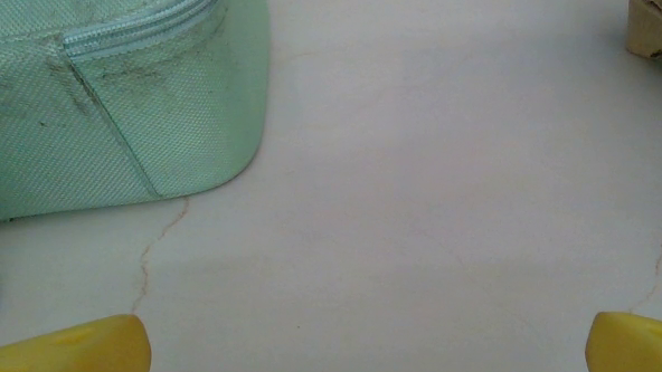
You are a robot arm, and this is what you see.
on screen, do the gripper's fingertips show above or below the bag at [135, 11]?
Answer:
Below
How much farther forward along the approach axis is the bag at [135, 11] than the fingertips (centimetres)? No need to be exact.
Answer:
Around 9 centimetres
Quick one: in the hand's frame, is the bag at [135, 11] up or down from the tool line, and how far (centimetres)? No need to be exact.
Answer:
Up by 6 centimetres
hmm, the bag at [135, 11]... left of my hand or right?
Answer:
Left
